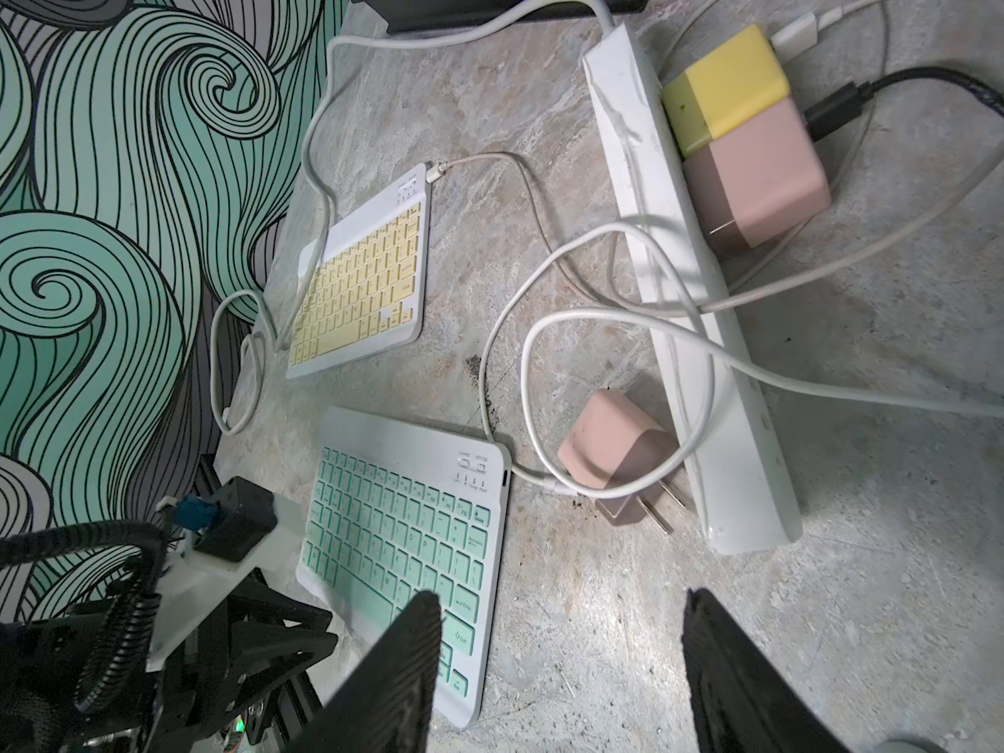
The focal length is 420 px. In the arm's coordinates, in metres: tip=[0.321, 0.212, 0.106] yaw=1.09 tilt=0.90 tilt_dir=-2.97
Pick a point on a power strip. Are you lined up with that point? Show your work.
Power strip: at (676, 294)
Spot straight below the gripper: (708, 547)
Error right in the image ≈ 0.009 m (as if seen from straight overhead; perspective puts the point's pixel left of the landing spot)
Error up in the image ≈ 0.089 m
Image right, in the arm's axes = (cos(yaw), sin(yaw)) = (cos(1.09), sin(1.09)) = (0.462, 0.887)
Image up, in the arm's axes = (-sin(yaw), cos(yaw)) = (-0.887, 0.462)
Move = error right · image right + error up · image up = 0.009 · (0.462, 0.887) + 0.089 · (-0.887, 0.462) = (-0.075, 0.049) m
Target = tip + move = (0.321, 0.212) + (-0.075, 0.049) = (0.246, 0.261) m
Length of the move = √((-0.075)² + 0.049²) = 0.090 m
Lined up (within 0.02 m)? 0.090 ≥ 0.02, so no
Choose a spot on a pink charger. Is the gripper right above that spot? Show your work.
Pink charger: at (610, 448)
Spot straight below the gripper: (708, 547)
Error right in the image ≈ -0.030 m
Error up in the image ≈ 0.038 m
Image right, in the arm's axes = (cos(yaw), sin(yaw)) = (cos(1.09), sin(1.09)) = (0.462, 0.887)
Image up, in the arm's axes = (-sin(yaw), cos(yaw)) = (-0.887, 0.462)
Move = error right · image right + error up · image up = -0.030 · (0.462, 0.887) + 0.038 · (-0.887, 0.462) = (-0.048, -0.009) m
Target = tip + move = (0.321, 0.212) + (-0.048, -0.009) = (0.273, 0.203) m
Length of the move = √((-0.048)² + (-0.009)²) = 0.049 m
Lined up (within 0.02 m)? 0.049 ≥ 0.02, so no
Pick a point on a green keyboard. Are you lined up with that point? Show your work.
Green keyboard: at (395, 533)
Spot straight below the gripper: (708, 547)
Error right in the image ≈ -0.225 m
Error up in the image ≈ -0.015 m (as if seen from straight overhead; perspective puts the point's pixel above the landing spot)
Image right, in the arm's axes = (cos(yaw), sin(yaw)) = (cos(1.09), sin(1.09)) = (0.462, 0.887)
Image up, in the arm's axes = (-sin(yaw), cos(yaw)) = (-0.887, 0.462)
Move = error right · image right + error up · image up = -0.225 · (0.462, 0.887) + (-0.015) · (-0.887, 0.462) = (-0.091, -0.207) m
Target = tip + move = (0.321, 0.212) + (-0.091, -0.207) = (0.230, 0.005) m
Length of the move = √((-0.091)² + (-0.207)²) = 0.226 m
Lined up (within 0.02 m)? 0.226 ≥ 0.02, so no
